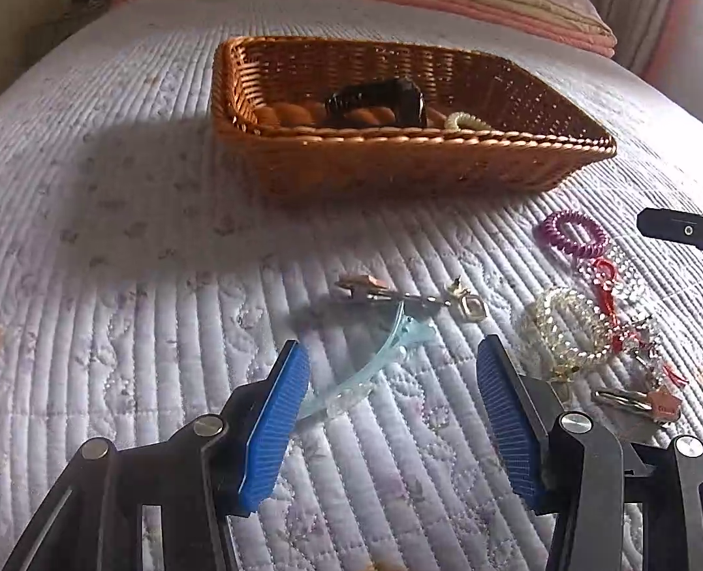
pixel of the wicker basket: <277, 156>
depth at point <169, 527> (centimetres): 5.2
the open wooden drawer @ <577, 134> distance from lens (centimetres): not in this picture
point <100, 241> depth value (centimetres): 19.7
